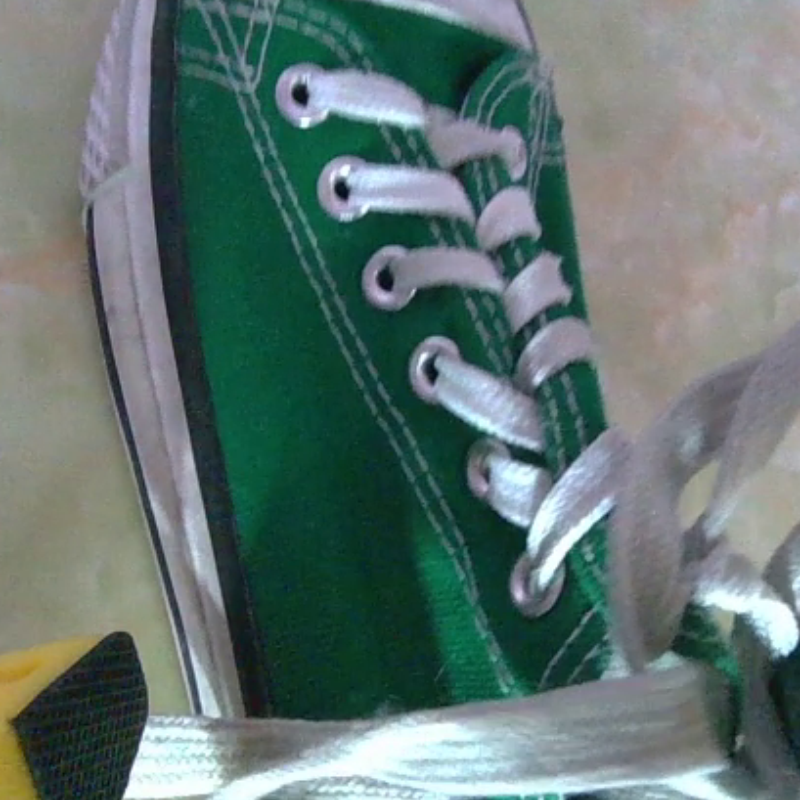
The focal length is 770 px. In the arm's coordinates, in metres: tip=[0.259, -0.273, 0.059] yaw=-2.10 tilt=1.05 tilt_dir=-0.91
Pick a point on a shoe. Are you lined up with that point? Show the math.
Shoe: pixel (370, 443)
Spot straight below the gripper: (412, 639)
Error right in the image ≈ -0.008 m
Error up in the image ≈ 0.028 m
Image right, in the arm's axes = (cos(yaw), sin(yaw)) = (cos(-2.10), sin(-2.10)) = (-0.505, -0.863)
Image up, in the arm's axes = (-sin(yaw), cos(yaw)) = (0.863, -0.505)
Move = error right × image right + error up × image up = -0.008 × (-0.505, -0.863) + 0.028 × (0.863, -0.505) = (0.028, -0.007) m
Target = tip + move = (0.259, -0.273) + (0.028, -0.007) = (0.287, -0.280) m
Distance to move = √(0.028² + (-0.007)²) = 0.029 m
Lined up (within 0.02 m)? 0.029 ≥ 0.02, so no
